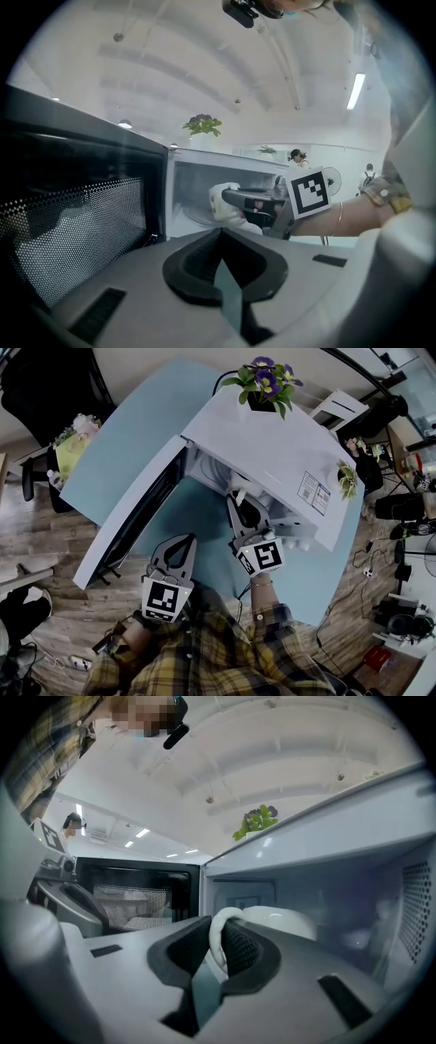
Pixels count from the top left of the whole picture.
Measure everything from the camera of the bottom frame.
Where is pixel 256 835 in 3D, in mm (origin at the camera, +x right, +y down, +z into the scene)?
(36, -31, 93)

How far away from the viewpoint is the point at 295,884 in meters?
0.280

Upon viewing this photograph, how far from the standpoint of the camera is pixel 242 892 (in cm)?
29.5

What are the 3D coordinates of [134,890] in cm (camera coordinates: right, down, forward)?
(-19.4, 5.5, 19.5)

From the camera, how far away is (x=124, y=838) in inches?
138.63

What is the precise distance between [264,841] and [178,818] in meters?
3.210

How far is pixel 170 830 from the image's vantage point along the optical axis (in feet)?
8.463

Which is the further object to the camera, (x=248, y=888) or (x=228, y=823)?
(x=228, y=823)

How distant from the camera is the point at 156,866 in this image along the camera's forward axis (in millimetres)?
208

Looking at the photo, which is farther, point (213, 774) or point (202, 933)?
point (213, 774)

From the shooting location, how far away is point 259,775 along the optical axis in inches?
81.42

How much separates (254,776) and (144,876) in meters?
3.287

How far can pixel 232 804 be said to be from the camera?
311.0 cm

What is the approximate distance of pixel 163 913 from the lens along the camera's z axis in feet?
0.704

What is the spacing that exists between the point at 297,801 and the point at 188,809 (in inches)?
143.77

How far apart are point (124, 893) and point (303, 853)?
31.2 centimetres

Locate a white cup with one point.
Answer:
(279, 922)

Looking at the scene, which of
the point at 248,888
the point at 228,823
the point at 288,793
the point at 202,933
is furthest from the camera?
the point at 228,823
